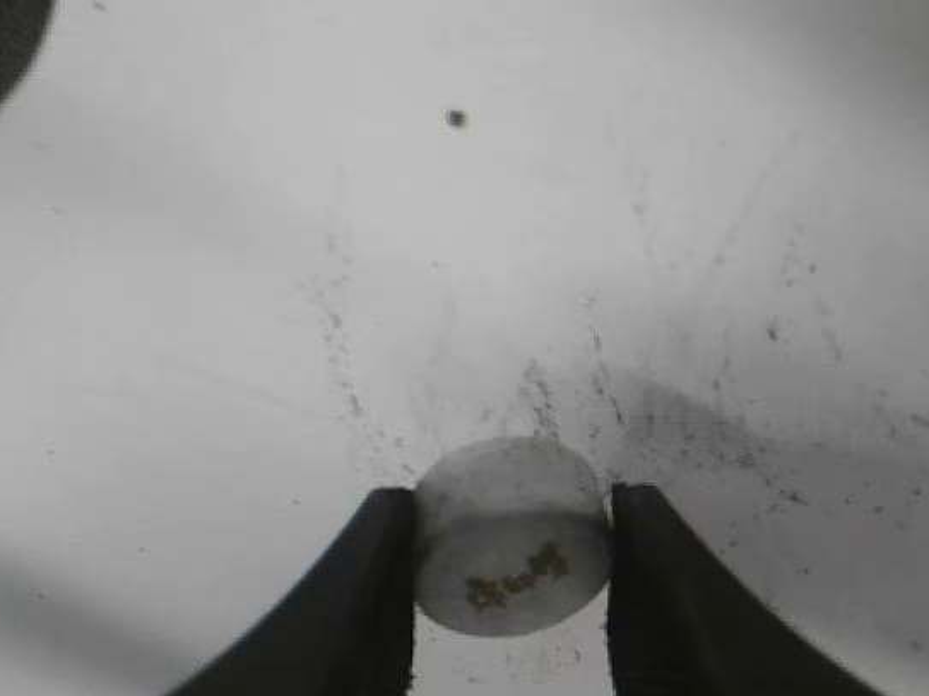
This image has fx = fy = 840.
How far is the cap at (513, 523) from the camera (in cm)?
11.7
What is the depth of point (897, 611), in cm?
14.4
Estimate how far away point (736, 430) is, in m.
0.14
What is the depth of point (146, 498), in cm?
18.6
